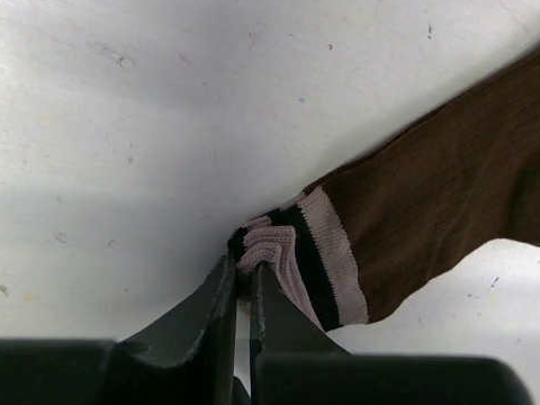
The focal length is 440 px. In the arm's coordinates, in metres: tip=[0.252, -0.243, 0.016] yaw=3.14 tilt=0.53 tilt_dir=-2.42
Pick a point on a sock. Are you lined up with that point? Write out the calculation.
Sock: at (502, 162)
Where the gripper would land: (237, 254)
Gap right in the image ≈ 0.109 m
Gap up in the image ≈ 0.021 m
Image right, in the arm's axes = (cos(yaw), sin(yaw)) = (cos(3.14), sin(3.14)) = (-1.000, 0.002)
Image up, in the arm's axes = (-sin(yaw), cos(yaw)) = (-0.002, -1.000)
Move = gap right × image right + gap up × image up = 0.109 × (-1.000, 0.002) + 0.021 × (-0.002, -1.000) = (-0.109, -0.021) m
New position = tip + move = (0.252, -0.243) + (-0.109, -0.021) = (0.143, -0.264) m
Length of the move = √((-0.109)² + (-0.021)²) = 0.111 m
Lined up (within 0.02 m)? 0.111 ≥ 0.02, so no
